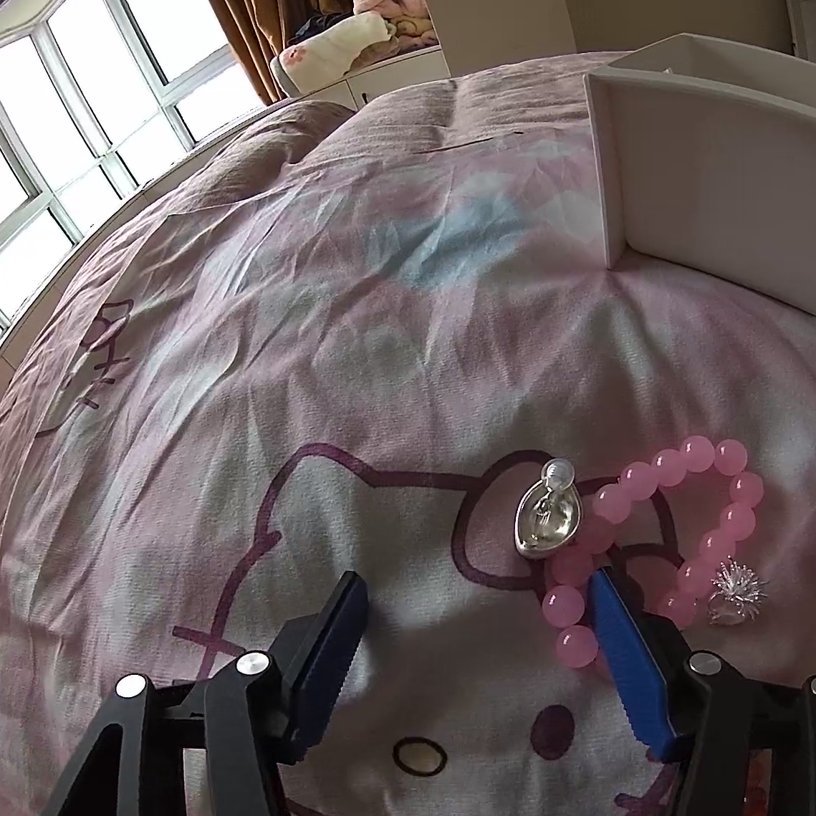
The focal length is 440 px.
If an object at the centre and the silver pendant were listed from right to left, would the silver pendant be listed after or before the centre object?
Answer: before
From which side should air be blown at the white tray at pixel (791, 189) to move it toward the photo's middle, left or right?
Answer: right
